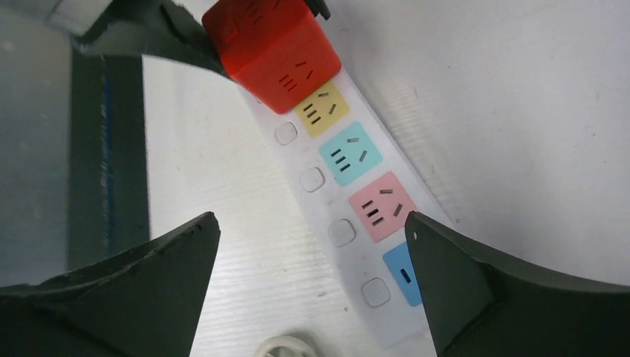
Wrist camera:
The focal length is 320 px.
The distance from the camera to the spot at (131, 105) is 35.4 centimeters.
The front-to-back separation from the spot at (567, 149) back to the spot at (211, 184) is 10.0 centimeters.
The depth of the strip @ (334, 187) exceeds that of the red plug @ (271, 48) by 3.5 centimeters.
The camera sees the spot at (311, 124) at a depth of 22.7 centimeters.
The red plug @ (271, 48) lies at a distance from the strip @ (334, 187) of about 9.4 centimeters.
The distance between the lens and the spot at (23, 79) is 45.5 centimeters.
